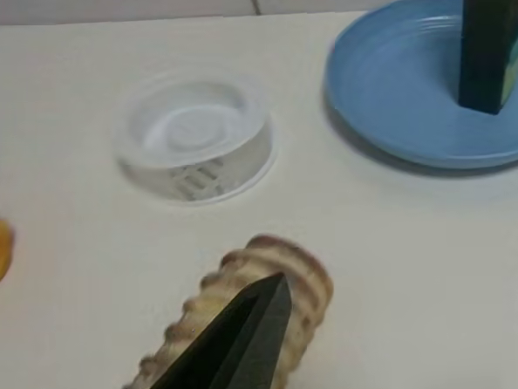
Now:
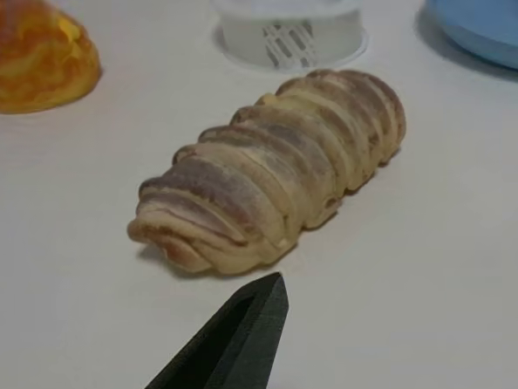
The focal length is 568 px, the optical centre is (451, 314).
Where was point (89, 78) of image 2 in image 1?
[4, 255]
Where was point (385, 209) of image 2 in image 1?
[326, 381]
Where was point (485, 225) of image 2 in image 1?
[420, 384]
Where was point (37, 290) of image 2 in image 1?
out of view
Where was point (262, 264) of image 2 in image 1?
out of view
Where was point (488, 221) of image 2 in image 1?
[423, 378]
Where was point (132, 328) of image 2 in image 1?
out of view
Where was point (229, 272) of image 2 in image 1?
out of view
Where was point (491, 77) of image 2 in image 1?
[407, 174]
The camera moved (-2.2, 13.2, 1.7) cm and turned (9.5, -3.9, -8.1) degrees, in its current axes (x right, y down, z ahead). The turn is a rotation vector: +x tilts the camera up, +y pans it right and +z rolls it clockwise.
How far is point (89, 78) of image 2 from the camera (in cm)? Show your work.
Same point in image 1: (4, 255)
Lens distortion: too large to triangulate
Depth ≈ 34.5 cm
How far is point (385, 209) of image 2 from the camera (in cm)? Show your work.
Same point in image 1: (326, 381)
Lens distortion: small
Corrected for the turn = (326, 381) rotated by (-9.5, 3.9, 8.1) degrees = (348, 461)
Disparity in y = 461 − 209 = 252 px
Pixels from centre = 461 − 314 = 147 px
Depth = (focal length × move down − pixels from centre × move ahead) ÷ disparity = (568 × 13.2 − 147 × 1.7) ÷ 252 = (7497.6 − 249.9) ÷ 252 = 7247.7 ÷ 252 = 28.8 cm
